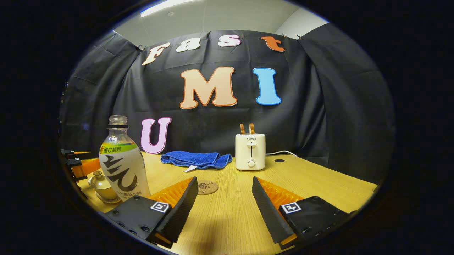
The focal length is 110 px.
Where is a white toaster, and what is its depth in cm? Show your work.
Location: (249, 142)
Edge pixels: (235, 152), (265, 152)
Size in pixels = 265 - 235 = 30 px
Physical size ≈ 12.3 cm
Depth = focal length * physical size / size in pixels = 110 * 12.3 / 30 = 45.1 cm
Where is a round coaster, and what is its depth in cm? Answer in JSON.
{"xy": [208, 187], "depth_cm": 31.0}
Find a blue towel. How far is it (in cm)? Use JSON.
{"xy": [183, 158], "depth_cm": 55.5}
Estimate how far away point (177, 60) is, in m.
0.698
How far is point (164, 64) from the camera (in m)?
0.707
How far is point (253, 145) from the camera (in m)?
0.418
